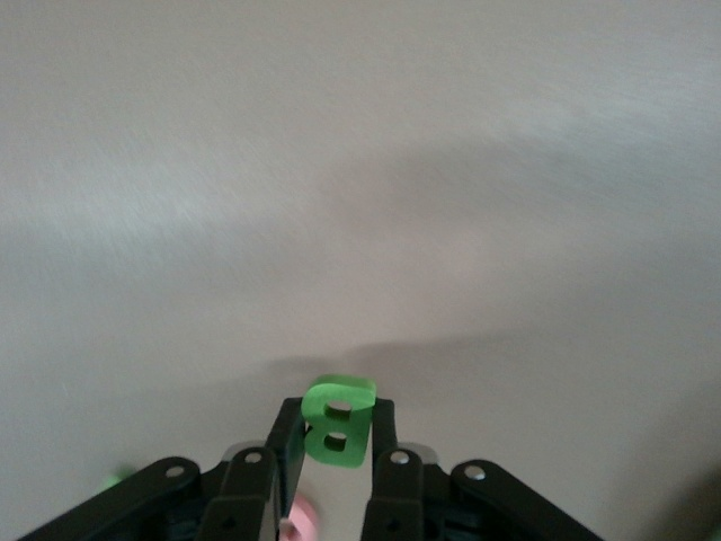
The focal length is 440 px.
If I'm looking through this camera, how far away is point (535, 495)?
It's roughly 0.101 m from the lens.
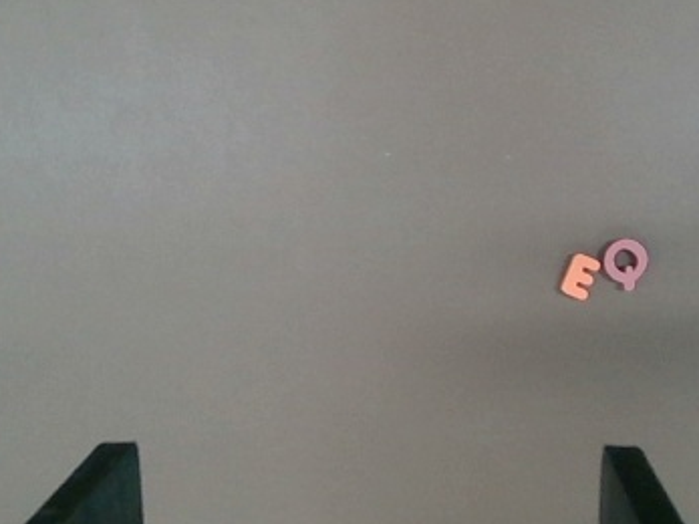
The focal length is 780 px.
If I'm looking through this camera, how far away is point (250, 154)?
It's roughly 0.584 m from the lens.
